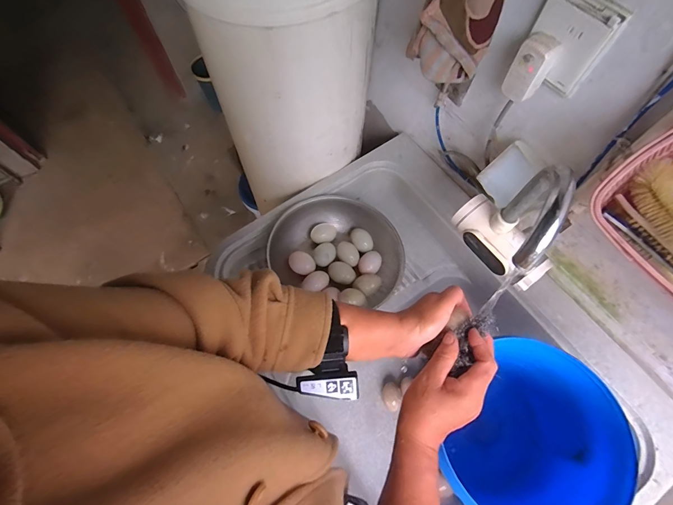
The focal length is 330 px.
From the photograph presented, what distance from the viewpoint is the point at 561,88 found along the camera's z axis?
0.449m

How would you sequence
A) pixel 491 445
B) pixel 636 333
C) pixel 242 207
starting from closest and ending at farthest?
1. pixel 636 333
2. pixel 491 445
3. pixel 242 207

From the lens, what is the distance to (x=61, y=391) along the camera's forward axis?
0.155 metres

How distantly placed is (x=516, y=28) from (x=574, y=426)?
621mm

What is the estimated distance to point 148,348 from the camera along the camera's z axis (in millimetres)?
201

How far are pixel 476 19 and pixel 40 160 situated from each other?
1.955 metres

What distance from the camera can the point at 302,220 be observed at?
28.80 inches

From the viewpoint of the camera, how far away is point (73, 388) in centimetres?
15.9

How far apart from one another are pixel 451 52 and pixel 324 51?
0.180 meters

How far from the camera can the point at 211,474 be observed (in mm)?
187

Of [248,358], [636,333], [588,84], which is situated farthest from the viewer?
[636,333]

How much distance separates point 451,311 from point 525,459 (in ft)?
1.390

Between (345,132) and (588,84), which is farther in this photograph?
(345,132)

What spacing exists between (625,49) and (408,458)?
51.5 cm

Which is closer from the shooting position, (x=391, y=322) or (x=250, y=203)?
(x=391, y=322)

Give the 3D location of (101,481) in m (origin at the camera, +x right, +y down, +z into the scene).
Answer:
(-0.110, 0.107, 0.156)

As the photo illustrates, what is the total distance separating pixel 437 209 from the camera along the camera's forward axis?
780mm

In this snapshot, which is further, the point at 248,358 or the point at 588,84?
the point at 588,84

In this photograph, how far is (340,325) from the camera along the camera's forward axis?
0.372m

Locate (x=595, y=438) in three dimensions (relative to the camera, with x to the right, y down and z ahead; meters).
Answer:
(0.400, 0.287, 0.512)

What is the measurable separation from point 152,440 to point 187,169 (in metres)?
1.725

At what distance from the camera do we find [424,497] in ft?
1.065

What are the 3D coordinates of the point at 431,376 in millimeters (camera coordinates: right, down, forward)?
(103, 136, 363)
